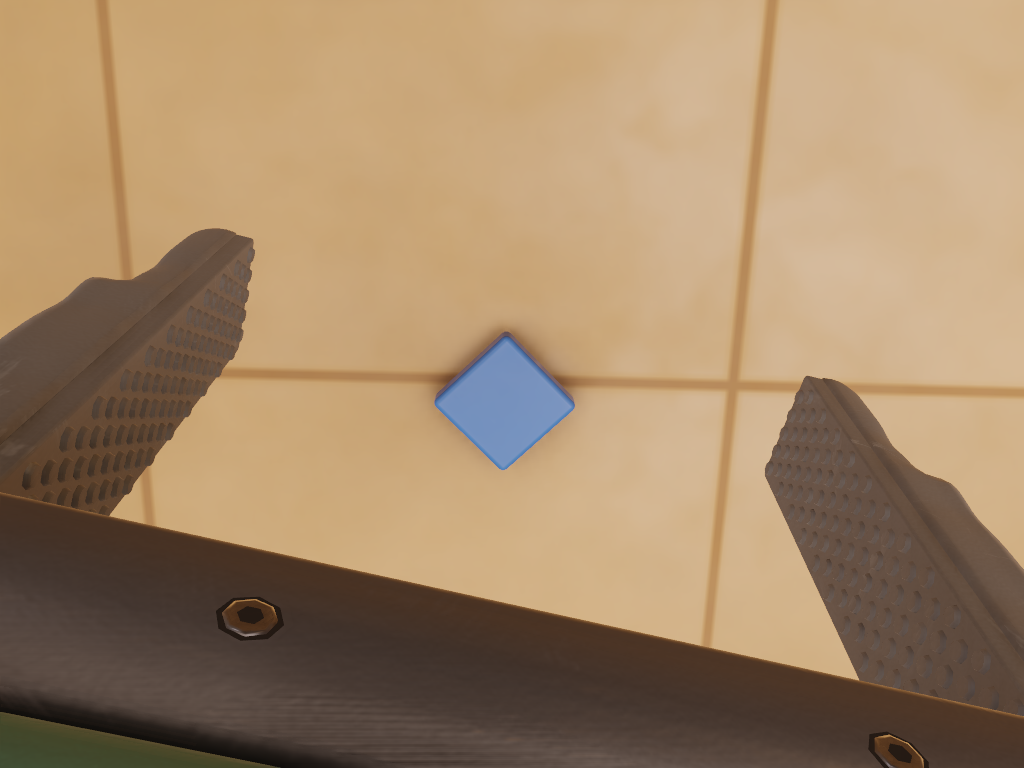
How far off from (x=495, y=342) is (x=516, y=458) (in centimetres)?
4.0

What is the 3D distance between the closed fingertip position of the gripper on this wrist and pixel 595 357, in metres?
0.125

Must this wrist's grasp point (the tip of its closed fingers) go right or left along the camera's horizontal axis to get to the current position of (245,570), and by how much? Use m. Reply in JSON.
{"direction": "left", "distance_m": 0.023}

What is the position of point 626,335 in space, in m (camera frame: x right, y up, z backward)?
(0.038, 0.016, -0.306)

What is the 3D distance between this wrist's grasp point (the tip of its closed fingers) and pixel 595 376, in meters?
0.127

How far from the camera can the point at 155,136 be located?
0.286m

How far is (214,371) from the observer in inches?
6.55

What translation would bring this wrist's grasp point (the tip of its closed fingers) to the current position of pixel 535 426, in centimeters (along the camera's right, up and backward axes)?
(0.6, -1.9, -11.8)

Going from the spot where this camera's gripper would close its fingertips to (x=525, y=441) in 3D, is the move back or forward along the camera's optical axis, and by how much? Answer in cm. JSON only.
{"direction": "forward", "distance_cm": 12.0}

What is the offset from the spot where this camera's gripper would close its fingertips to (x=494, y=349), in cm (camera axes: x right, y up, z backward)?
(-0.8, 0.7, -11.1)

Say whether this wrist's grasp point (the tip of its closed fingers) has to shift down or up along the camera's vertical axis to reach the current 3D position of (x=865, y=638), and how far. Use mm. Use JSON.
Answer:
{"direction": "down", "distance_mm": 43}

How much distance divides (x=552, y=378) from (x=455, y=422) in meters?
0.035

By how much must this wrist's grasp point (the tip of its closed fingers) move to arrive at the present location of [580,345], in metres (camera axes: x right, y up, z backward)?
(0.021, 0.008, -0.121)

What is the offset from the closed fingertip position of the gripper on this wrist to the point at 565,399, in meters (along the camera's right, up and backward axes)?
(0.015, -0.010, -0.116)

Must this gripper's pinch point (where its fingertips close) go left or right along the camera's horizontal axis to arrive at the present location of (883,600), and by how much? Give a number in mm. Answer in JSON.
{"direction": "right", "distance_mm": 53}

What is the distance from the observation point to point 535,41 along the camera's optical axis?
0.279 metres

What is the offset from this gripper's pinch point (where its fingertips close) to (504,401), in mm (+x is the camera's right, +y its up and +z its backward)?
(-4, -10, -116)

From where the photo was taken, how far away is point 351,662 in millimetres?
66

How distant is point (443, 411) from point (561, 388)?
0.039 meters

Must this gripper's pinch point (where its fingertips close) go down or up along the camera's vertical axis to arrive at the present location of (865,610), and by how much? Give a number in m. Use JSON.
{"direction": "down", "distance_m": 0.039}
